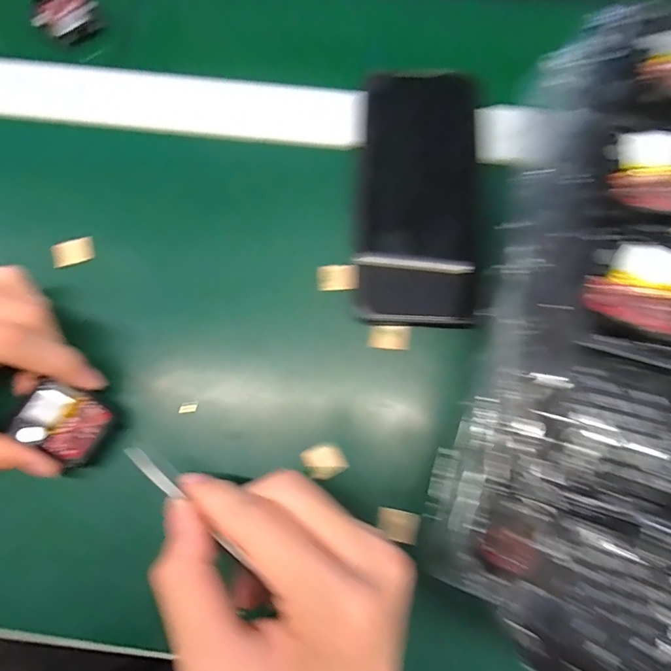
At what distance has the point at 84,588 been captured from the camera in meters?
0.224

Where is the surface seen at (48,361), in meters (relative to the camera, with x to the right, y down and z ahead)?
(-0.138, 0.013, 0.200)

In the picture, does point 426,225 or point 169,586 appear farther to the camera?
point 426,225

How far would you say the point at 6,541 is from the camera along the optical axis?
0.719 ft

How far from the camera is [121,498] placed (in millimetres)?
236

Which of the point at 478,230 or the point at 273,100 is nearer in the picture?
the point at 478,230

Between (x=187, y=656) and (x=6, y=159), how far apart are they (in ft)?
1.043

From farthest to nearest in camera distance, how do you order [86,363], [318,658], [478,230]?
[478,230], [86,363], [318,658]

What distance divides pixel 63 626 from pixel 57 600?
0.013 m

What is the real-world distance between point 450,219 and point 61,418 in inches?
9.45

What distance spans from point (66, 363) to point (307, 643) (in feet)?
0.546

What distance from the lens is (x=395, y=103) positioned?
257 mm

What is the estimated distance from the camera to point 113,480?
0.773 ft

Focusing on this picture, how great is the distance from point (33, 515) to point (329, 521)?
16.9 cm

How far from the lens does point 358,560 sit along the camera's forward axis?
156 mm

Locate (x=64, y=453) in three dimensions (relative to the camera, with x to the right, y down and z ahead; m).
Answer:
(-0.142, 0.062, 0.220)

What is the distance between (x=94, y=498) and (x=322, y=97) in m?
0.278

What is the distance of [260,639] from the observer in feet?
0.506

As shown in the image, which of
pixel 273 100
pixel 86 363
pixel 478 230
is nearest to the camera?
pixel 86 363

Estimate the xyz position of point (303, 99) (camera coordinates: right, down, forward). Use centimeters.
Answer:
(-2.1, -15.3, 27.1)

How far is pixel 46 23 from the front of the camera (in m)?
0.290

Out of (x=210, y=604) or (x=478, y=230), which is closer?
(x=210, y=604)

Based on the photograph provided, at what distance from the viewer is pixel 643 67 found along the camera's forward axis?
0.585 ft
